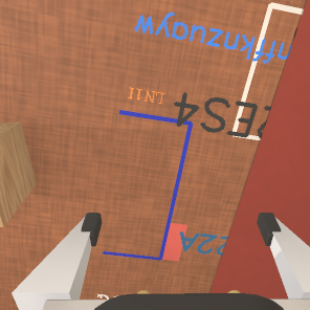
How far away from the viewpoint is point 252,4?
0.177 meters

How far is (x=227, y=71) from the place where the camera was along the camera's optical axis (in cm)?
19.5

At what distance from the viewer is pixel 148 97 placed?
0.203 m

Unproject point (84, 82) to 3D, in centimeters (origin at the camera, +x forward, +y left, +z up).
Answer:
(19.9, 5.1, 5.3)

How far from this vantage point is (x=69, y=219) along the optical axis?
9.83 inches

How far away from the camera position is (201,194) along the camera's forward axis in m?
0.239

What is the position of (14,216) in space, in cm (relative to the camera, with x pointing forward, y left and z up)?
(24.8, 12.1, -5.3)

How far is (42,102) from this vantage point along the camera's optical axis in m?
0.205

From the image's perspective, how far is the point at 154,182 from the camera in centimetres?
23.4

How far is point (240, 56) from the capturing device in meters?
0.191

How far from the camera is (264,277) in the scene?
1.384 m

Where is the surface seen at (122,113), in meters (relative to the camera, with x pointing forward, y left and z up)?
(0.208, 0.025, 0.032)
